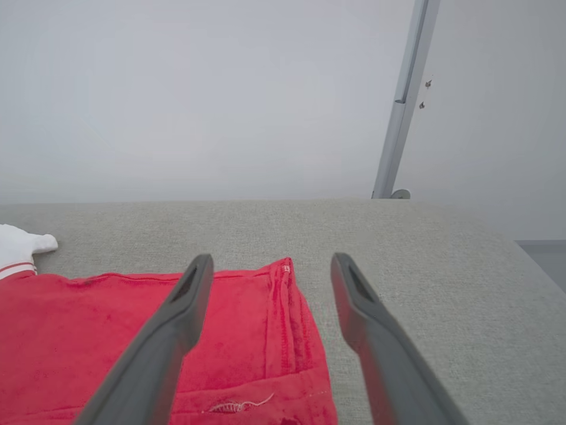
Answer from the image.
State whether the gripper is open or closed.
Open

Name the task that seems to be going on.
Handling or folding fabric

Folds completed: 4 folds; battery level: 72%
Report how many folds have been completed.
4 folds have been completed.

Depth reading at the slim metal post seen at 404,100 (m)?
Depth: 0.540 meters.

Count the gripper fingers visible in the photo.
There are two gripper fingers visible.

